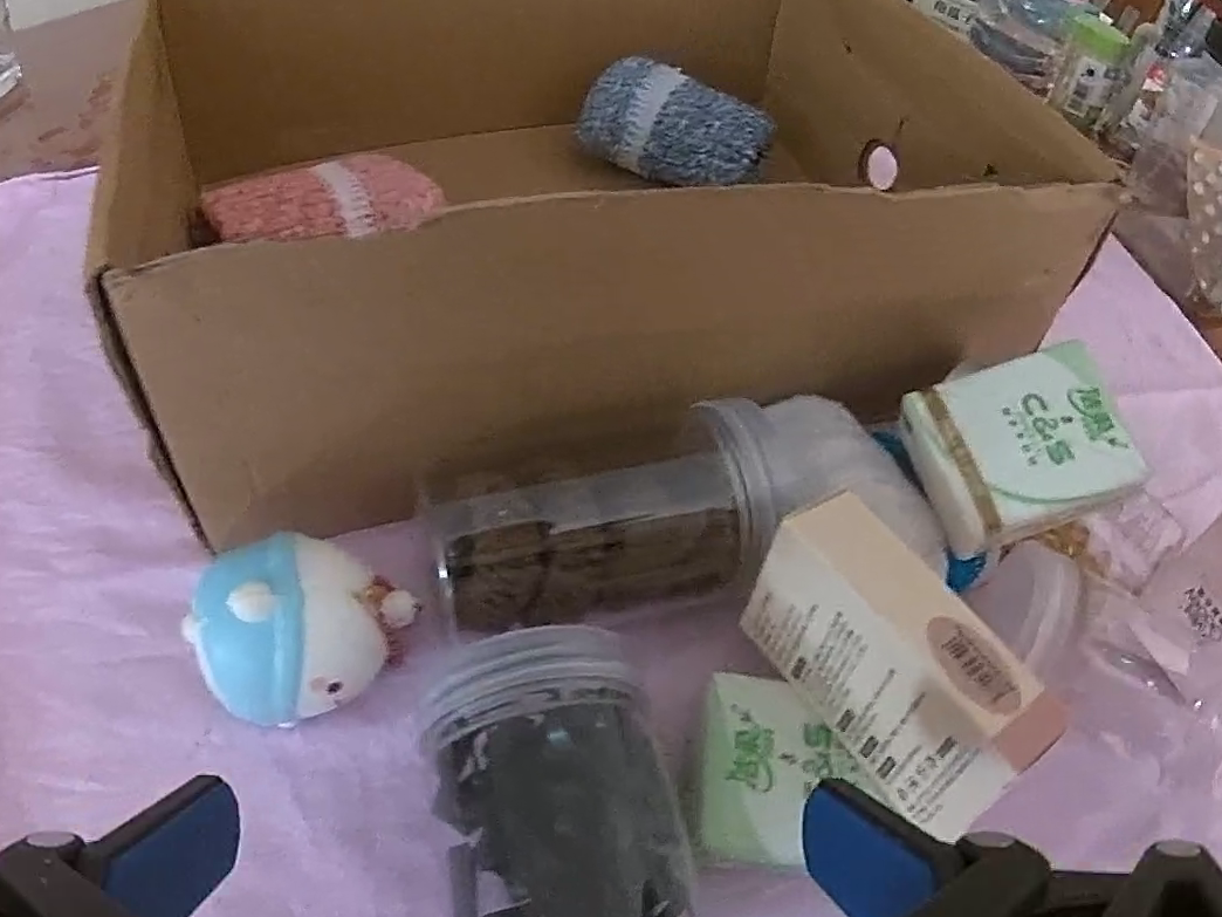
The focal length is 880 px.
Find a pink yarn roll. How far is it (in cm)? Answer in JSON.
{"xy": [322, 196], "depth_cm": 28.1}
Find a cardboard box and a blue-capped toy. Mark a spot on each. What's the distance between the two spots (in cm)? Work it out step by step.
Cardboard box: pixel (601, 307), depth: about 19.2 cm
Blue-capped toy: pixel (287, 630), depth: about 18.7 cm
Offset in the image plane: about 10.1 cm
Depth offset = 19.2 - 18.7 = 0.5 cm
Total distance = sqrt(offset in the image plane^2 + depth offset^2) = sqrt(10.1^2 + 0.5^2) = 10.1 cm
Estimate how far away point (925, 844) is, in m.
0.098
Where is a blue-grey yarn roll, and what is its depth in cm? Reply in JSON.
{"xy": [673, 120], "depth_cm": 31.9}
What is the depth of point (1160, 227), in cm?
34.7
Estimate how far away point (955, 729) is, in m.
0.160
